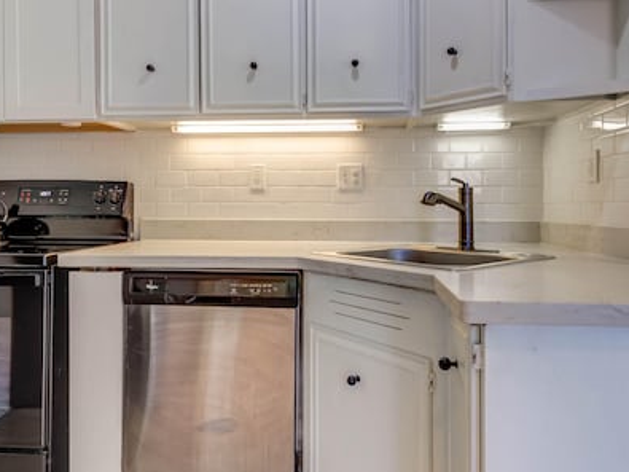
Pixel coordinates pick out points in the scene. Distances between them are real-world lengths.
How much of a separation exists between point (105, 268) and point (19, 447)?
63cm

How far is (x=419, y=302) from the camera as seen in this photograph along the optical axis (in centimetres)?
141

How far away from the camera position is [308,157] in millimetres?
2315

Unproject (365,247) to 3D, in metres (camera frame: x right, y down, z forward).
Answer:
(0.20, 0.04, 2.10)

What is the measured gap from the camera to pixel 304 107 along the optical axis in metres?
1.98

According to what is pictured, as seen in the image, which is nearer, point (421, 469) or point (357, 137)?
point (421, 469)

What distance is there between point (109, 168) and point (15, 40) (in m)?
0.62

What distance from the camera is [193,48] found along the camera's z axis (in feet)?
6.44

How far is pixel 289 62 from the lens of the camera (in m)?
1.95

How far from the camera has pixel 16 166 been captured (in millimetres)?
2377

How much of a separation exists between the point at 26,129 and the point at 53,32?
494 mm

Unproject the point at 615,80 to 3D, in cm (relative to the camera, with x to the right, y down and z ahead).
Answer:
(91, -47, 163)

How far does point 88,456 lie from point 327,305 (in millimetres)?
948

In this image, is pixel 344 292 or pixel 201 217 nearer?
pixel 344 292

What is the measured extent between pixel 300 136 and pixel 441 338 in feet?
4.04

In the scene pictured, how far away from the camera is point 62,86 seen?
6.63ft

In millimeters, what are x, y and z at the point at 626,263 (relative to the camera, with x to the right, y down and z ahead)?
(872, 75, 1528)

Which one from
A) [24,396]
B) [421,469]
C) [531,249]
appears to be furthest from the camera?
[531,249]

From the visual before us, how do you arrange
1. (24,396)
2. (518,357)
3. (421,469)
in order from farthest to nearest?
1. (24,396)
2. (421,469)
3. (518,357)

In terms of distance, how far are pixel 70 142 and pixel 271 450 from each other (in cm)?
158

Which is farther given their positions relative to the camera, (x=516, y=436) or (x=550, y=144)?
(x=550, y=144)

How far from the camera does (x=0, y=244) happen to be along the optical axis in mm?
2088

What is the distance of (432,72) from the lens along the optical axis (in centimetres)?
188
